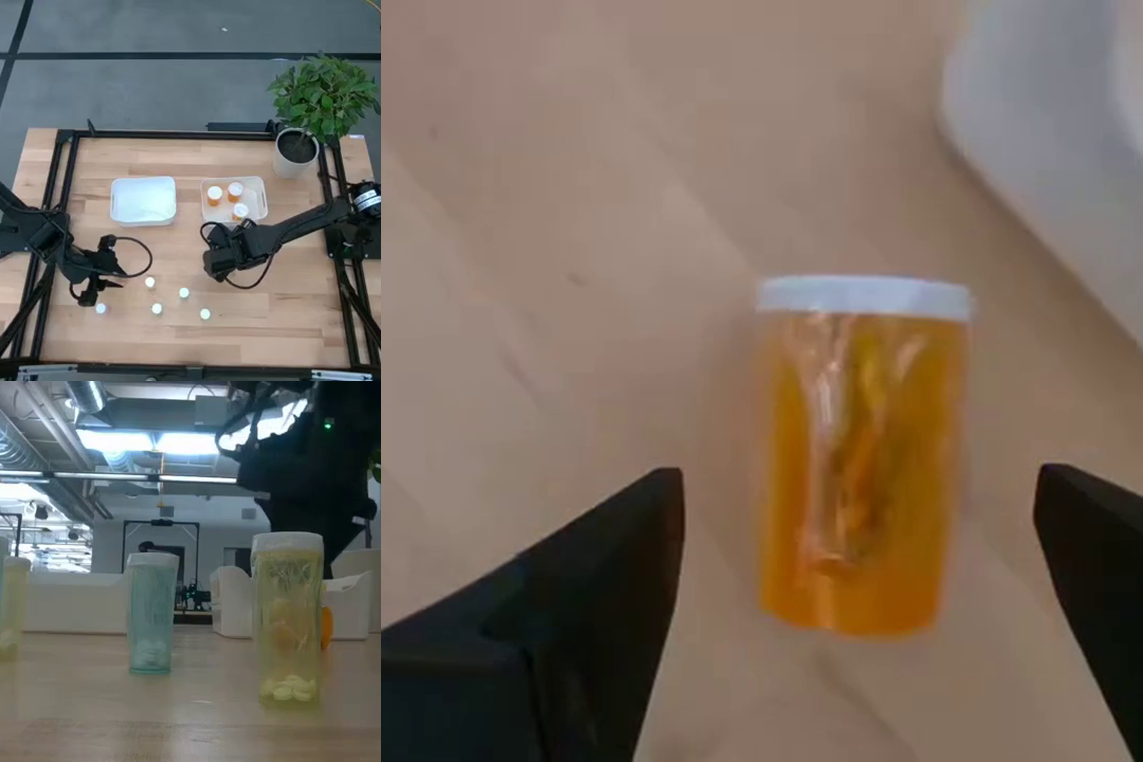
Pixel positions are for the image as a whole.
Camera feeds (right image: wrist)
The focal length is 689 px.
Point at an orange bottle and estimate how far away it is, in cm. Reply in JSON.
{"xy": [860, 458], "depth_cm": 12.7}
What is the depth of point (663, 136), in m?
0.163
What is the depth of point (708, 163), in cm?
16.4
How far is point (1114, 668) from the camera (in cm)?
8.5
